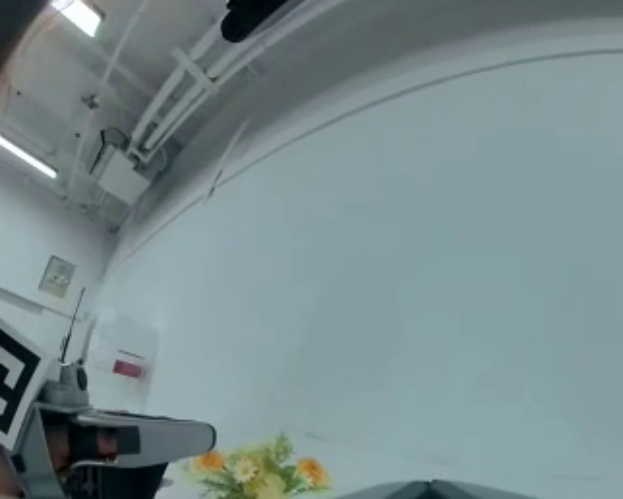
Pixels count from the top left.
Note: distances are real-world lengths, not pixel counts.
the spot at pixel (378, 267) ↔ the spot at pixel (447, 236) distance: 14.7 cm.
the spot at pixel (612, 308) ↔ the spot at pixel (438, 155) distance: 48.4 cm.
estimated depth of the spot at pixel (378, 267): 56.5 cm.
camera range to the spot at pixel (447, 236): 49.1 cm.
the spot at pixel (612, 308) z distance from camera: 24.1 cm.
